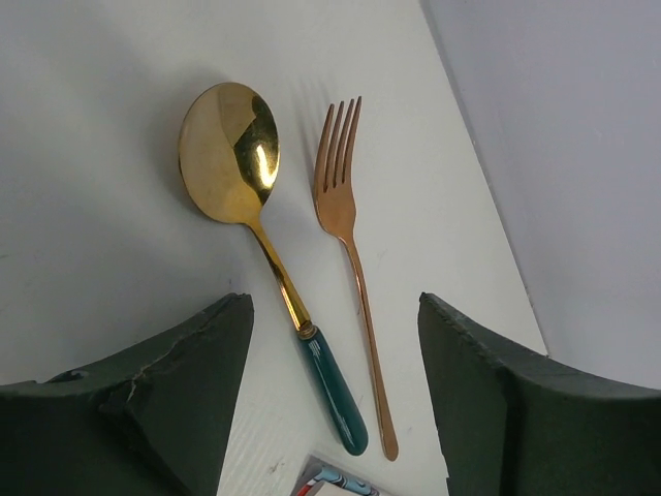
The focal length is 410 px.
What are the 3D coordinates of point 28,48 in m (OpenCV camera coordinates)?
(-0.074, -0.050, 0.098)

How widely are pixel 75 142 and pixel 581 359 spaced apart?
0.60 meters

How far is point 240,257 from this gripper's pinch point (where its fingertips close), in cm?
3.7

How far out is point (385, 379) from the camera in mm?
234

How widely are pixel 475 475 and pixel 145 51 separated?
14.0cm

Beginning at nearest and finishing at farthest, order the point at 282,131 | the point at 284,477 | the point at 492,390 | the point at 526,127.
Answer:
1. the point at 492,390
2. the point at 282,131
3. the point at 284,477
4. the point at 526,127

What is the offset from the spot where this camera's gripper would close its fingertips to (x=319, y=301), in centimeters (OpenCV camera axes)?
(-0.5, 0.4, 3.5)

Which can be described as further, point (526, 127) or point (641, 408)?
point (526, 127)

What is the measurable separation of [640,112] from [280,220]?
22.0cm

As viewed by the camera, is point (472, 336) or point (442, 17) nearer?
point (472, 336)

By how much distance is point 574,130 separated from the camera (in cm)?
26.0

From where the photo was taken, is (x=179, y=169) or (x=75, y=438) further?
(x=179, y=169)

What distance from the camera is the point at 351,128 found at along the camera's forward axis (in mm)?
171

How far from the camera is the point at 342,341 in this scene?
0.20 metres

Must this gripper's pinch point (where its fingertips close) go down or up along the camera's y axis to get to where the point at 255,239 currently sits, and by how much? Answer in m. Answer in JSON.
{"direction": "up", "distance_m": 0.023}

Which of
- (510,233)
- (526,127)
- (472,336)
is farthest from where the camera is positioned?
(510,233)

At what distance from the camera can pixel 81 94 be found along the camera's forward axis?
0.11 meters

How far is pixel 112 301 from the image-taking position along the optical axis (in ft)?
0.39

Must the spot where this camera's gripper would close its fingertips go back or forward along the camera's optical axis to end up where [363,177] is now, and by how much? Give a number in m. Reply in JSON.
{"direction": "forward", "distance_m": 0.046}

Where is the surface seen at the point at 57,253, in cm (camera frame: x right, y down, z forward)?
(-7.3, 0.0, 10.8)

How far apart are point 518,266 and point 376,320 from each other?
0.771 feet

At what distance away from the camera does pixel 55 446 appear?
53 millimetres

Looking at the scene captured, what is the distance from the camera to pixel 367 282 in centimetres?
20.8

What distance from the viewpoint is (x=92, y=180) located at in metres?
0.11

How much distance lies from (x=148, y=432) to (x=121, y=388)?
0.01 metres

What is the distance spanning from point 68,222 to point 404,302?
176mm

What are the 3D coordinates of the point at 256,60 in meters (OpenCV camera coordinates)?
(-0.027, -0.068, 0.144)
